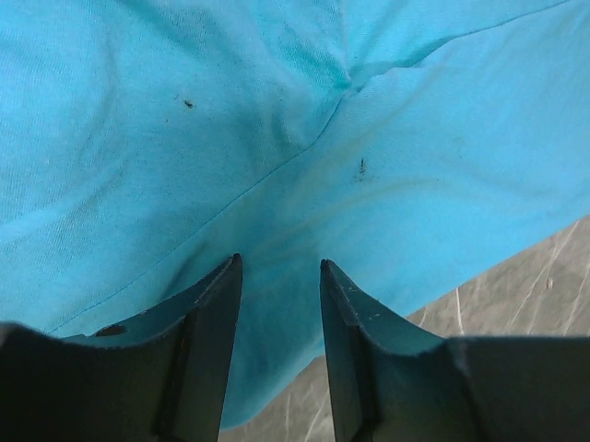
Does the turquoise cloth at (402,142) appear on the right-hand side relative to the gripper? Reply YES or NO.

YES

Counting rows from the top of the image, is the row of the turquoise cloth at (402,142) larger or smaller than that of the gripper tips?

smaller

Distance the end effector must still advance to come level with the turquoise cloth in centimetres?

~6.0 cm

